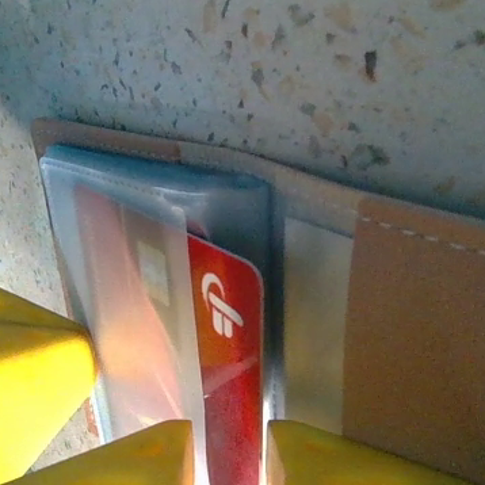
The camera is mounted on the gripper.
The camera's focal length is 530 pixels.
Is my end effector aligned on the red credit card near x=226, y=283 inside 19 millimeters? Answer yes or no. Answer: No.
